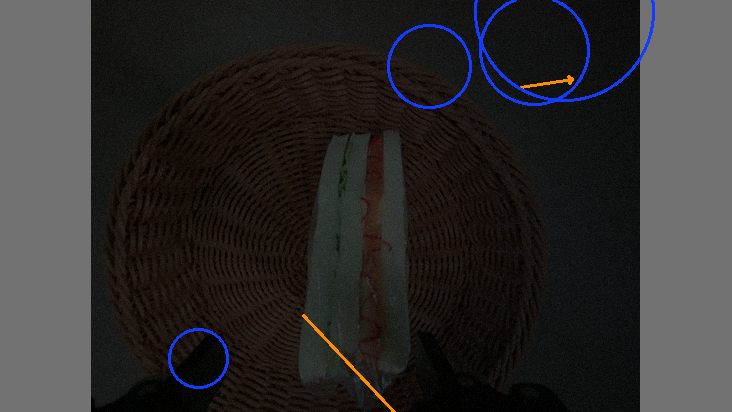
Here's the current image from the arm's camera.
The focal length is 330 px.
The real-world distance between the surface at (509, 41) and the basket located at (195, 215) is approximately 11 inches.
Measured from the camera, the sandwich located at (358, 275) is 6 inches away.
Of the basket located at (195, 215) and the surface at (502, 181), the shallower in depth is the surface at (502, 181).
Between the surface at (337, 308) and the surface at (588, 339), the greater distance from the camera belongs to the surface at (588, 339).
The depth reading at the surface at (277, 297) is 10 inches.
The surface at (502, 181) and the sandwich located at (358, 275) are 4 inches apart.
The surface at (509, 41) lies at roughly 10 inches from the camera.
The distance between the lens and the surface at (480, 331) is 10 inches.
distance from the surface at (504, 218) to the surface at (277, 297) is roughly 7 inches
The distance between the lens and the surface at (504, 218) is 9 inches.
